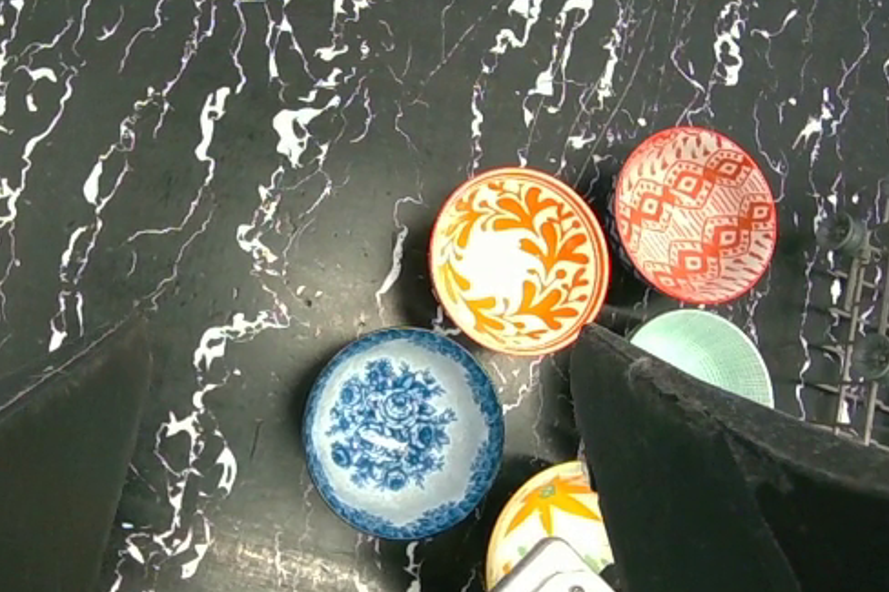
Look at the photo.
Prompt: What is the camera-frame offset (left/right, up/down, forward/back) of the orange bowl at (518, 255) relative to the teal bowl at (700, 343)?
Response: Left by 118 mm, then up by 57 mm, then forward by 10 mm

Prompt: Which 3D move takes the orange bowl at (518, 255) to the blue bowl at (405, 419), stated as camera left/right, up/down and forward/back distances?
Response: Left by 76 mm, then down by 103 mm, then back by 26 mm

